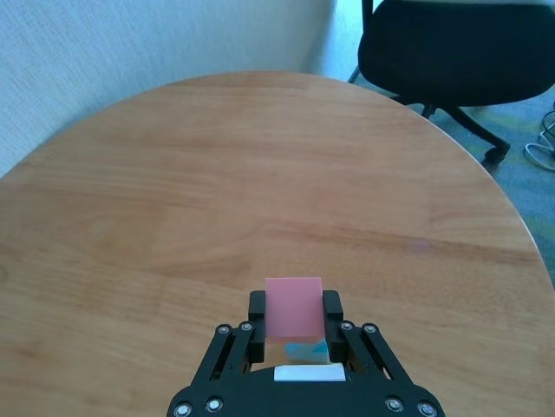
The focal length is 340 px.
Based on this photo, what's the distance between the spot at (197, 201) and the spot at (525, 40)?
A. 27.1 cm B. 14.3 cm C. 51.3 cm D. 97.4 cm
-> D
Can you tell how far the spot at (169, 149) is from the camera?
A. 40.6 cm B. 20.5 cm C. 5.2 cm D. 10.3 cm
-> A
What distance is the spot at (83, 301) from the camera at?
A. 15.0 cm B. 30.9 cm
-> B
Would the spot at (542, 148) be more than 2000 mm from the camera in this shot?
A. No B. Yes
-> A
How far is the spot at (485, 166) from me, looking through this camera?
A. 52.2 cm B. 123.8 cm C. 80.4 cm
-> B
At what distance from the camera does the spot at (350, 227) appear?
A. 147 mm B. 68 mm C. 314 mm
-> C
